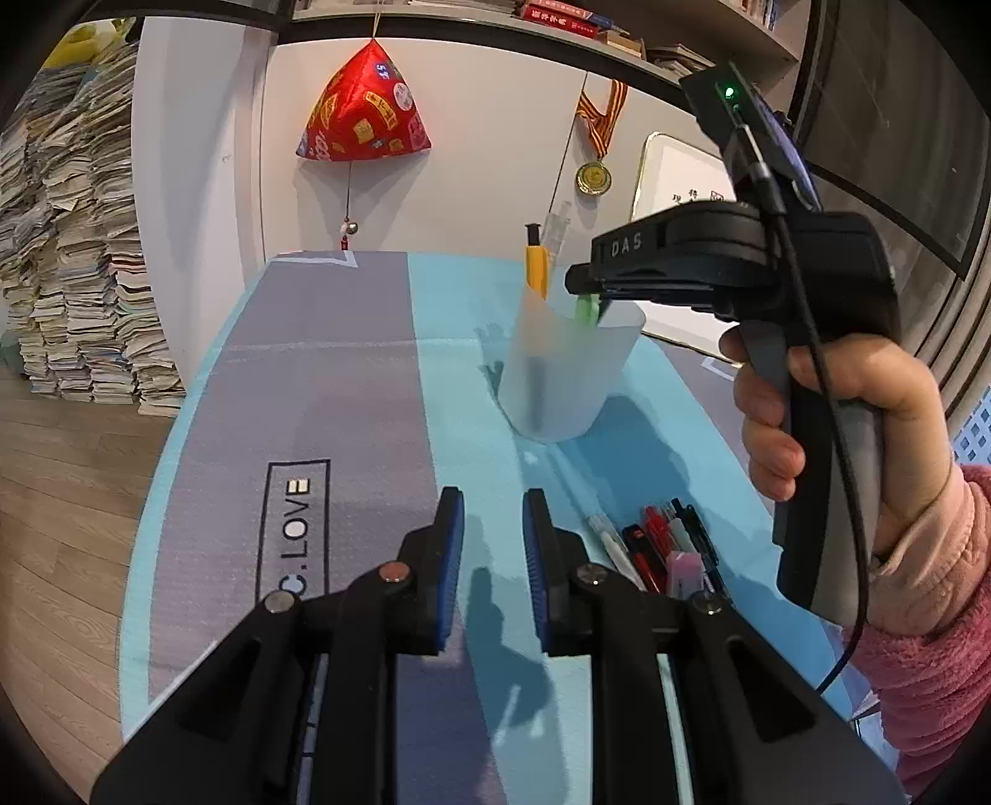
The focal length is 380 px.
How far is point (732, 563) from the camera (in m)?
0.204
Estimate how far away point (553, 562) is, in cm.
8.4
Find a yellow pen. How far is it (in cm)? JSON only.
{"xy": [538, 264], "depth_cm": 20.8}
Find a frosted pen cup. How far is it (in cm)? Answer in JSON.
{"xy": [562, 367], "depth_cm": 21.0}
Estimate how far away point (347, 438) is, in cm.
22.1
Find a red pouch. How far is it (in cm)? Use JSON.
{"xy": [366, 116], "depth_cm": 34.3}
